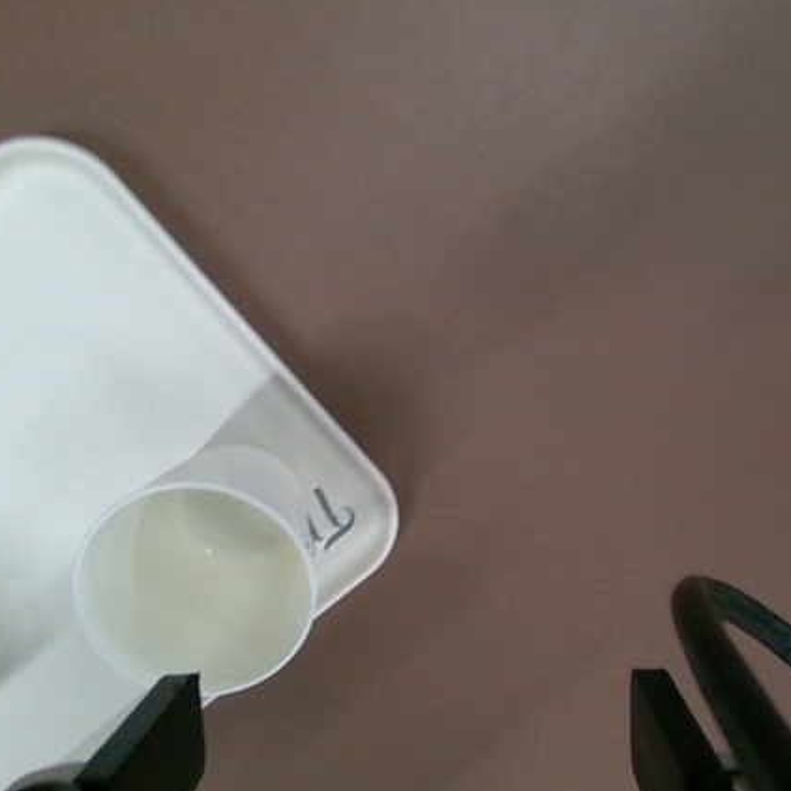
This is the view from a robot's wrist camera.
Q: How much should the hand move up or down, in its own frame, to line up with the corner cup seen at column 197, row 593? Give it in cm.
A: 2.3 cm down
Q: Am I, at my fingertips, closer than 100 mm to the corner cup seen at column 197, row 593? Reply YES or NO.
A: NO
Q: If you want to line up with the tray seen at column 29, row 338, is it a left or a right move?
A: left
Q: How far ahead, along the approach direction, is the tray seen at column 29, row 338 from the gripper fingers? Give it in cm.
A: 13.2 cm
